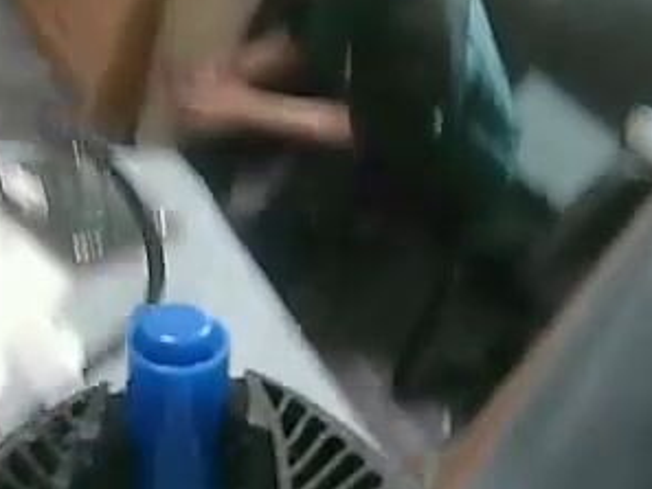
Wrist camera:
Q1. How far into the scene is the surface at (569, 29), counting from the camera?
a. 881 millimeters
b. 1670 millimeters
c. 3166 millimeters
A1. b. 1670 millimeters

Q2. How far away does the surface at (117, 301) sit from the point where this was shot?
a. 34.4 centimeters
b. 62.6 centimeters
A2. b. 62.6 centimeters

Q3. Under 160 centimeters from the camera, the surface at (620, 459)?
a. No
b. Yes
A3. b. Yes

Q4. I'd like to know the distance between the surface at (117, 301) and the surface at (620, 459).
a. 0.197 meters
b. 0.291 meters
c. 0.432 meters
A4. c. 0.432 meters

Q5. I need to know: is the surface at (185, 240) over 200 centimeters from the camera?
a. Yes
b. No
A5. b. No

